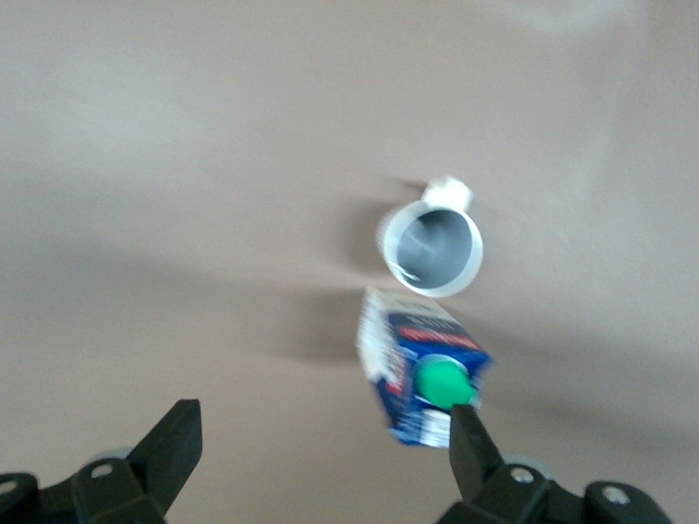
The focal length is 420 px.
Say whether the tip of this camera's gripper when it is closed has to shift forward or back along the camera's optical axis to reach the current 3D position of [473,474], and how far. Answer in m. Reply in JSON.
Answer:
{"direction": "back", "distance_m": 0.043}

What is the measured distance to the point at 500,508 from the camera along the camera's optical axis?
0.295 ft

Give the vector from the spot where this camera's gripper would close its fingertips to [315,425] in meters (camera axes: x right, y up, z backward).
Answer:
(-0.034, -0.124, -0.331)

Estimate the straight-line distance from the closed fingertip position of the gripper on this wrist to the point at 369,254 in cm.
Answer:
31.6

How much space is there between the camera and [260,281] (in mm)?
467

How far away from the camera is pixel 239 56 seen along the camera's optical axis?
433 millimetres

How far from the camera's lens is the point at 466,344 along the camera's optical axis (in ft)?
1.02

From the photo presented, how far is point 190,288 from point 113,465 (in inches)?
14.90

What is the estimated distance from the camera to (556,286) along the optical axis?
0.49m

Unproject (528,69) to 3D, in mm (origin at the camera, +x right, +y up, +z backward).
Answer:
(187, 211, -449)

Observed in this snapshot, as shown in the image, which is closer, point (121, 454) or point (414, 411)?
point (414, 411)

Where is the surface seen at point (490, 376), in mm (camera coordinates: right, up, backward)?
(163, -129, -497)

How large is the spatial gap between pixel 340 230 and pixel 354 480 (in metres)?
0.30

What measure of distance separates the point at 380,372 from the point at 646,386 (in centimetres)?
36.6

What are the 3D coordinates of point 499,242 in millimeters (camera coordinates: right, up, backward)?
(165, 27, -475)

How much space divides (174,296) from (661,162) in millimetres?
564

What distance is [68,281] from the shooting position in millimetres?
457

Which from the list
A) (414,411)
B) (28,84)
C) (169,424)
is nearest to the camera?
(169,424)

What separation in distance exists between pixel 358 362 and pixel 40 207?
38.1 centimetres

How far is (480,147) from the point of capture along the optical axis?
1.505 ft

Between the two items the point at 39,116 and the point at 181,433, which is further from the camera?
the point at 39,116

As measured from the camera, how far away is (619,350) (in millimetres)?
502

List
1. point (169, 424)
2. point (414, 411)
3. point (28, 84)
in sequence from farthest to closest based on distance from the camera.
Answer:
1. point (28, 84)
2. point (414, 411)
3. point (169, 424)

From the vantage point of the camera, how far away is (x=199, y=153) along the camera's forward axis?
0.45 metres

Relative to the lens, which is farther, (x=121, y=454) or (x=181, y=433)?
(x=121, y=454)

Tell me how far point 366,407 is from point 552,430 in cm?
23.0

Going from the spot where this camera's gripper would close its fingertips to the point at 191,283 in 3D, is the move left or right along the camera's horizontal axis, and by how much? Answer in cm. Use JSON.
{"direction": "left", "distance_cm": 16.7}
